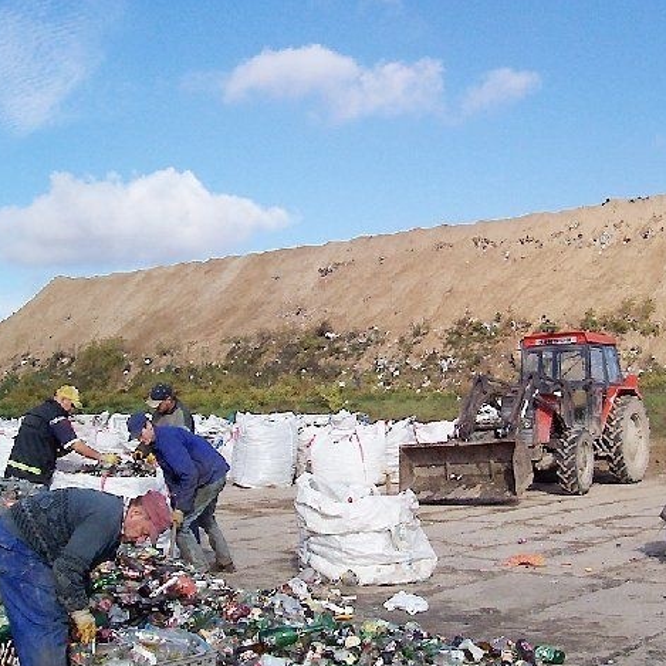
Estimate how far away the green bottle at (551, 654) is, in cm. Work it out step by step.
Edge pixels: (534, 655), (565, 655)
Physical size ≈ 17.6 cm
Apparent size = 565 - 534 = 31 px
Focal length ≈ 1060 px
Distance from the camera = focal length * physical size / apparent size = 1060 * 17.6 / 31 = 601.8 cm
